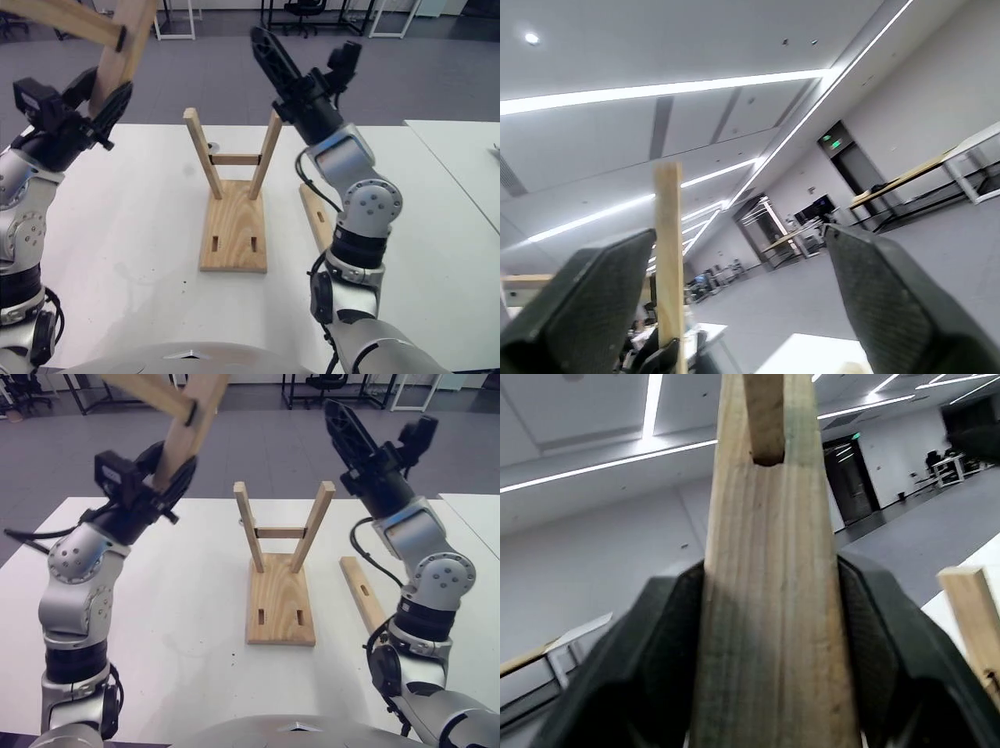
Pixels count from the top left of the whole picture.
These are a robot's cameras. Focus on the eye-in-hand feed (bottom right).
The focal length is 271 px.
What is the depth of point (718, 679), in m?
0.068
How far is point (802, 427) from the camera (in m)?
0.103
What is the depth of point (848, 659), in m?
0.070
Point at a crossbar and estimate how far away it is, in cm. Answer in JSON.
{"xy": [760, 383], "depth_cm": 7.7}
